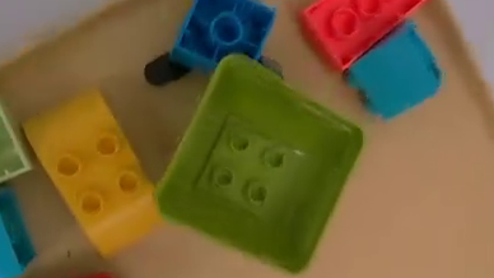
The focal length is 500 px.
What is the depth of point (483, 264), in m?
0.27
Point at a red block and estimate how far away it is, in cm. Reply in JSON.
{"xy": [355, 15], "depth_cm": 23.1}
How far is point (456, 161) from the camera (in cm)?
26.5
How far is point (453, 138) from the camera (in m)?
0.26
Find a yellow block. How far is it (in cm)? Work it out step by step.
Position in the image: (80, 147)
Edge pixels: (59, 108), (134, 241)
Apparent size = sqrt((134 - 59)^2 + (241 - 108)^2) = 153 px
Real size ≈ 6.1 cm
Distance from the camera = focal length * real size / apparent size = 500 * 6.1 / 153 = 19.9 cm
